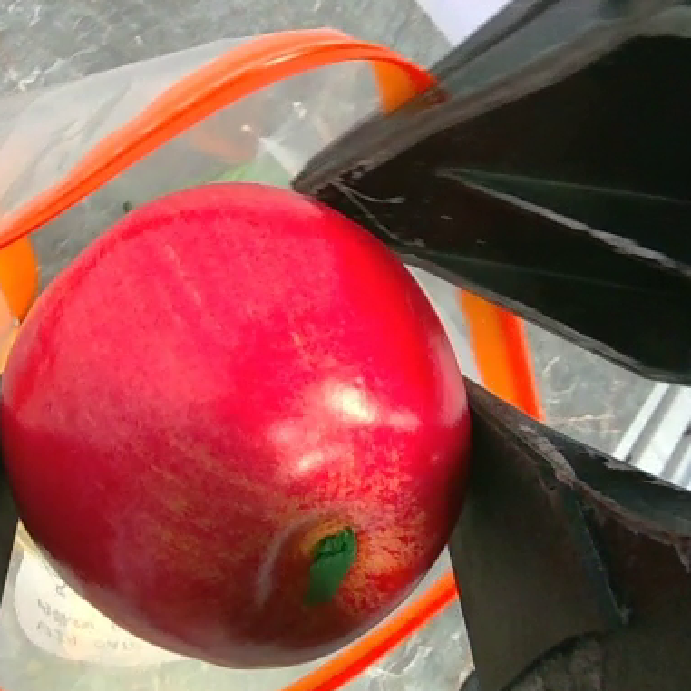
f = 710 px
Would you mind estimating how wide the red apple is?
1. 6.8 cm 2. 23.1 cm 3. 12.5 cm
1. 6.8 cm
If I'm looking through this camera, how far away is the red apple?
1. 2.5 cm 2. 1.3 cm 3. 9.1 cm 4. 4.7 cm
3. 9.1 cm
